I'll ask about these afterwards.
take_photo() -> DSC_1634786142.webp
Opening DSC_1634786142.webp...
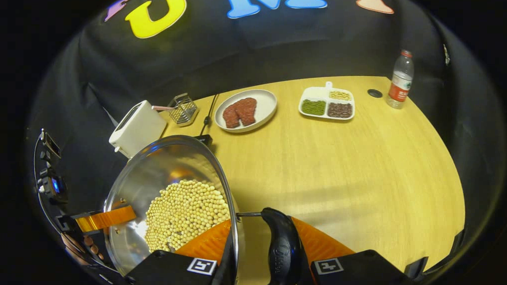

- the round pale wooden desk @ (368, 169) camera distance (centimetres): 26.2
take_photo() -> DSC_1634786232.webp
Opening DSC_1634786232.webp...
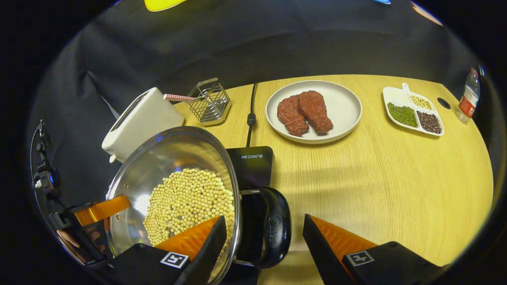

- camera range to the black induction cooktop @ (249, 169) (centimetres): 22.4
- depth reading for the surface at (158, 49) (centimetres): 38.9
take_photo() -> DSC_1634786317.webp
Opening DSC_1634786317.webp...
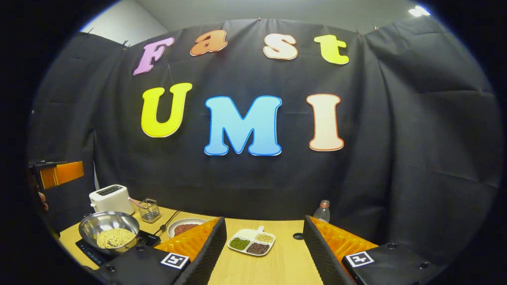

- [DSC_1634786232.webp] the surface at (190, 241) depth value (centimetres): 9.1
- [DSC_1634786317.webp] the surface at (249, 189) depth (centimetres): 71.9
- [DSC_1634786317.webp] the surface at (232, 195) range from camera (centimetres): 72.4
